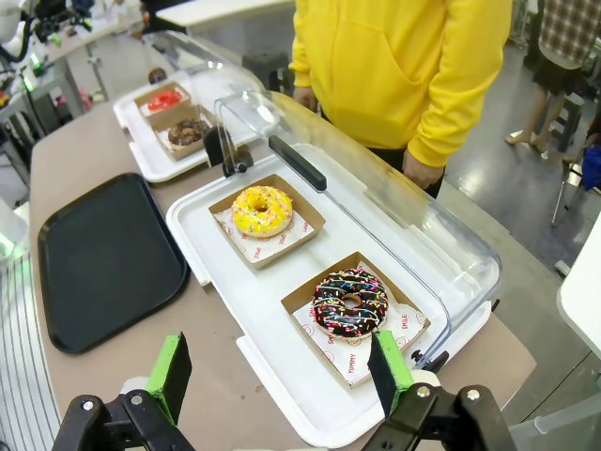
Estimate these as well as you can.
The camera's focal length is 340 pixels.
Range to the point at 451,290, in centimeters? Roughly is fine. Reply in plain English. The point at 451,290 has a depth from the camera of 27 cm.
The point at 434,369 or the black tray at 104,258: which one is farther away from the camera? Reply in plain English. Of the point at 434,369 and the black tray at 104,258, the camera is farther from the black tray at 104,258.
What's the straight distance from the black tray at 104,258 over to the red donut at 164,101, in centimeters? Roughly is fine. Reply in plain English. A string stretched from the black tray at 104,258 to the red donut at 164,101 would measure 48 cm.
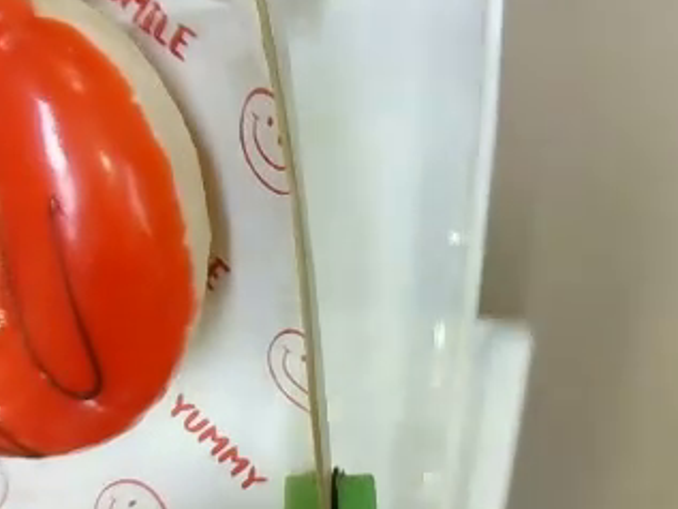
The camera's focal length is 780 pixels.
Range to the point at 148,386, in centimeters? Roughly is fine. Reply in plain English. The point at 148,386 has a depth from the camera of 12 cm.
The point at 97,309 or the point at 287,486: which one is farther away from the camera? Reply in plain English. Of the point at 97,309 and the point at 287,486, the camera is farther from the point at 287,486.
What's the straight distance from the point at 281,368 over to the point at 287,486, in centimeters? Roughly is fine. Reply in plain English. A string stretched from the point at 281,368 to the point at 287,486 would measure 2 cm.
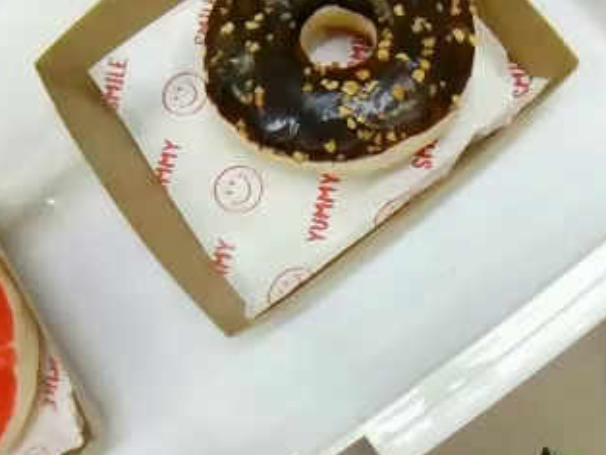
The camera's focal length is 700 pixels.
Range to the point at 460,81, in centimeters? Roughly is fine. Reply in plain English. The point at 460,81 has a depth from the camera of 22 cm.
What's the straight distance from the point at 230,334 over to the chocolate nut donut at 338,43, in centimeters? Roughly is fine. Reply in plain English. A string stretched from the point at 230,334 to the chocolate nut donut at 338,43 would measure 11 cm.
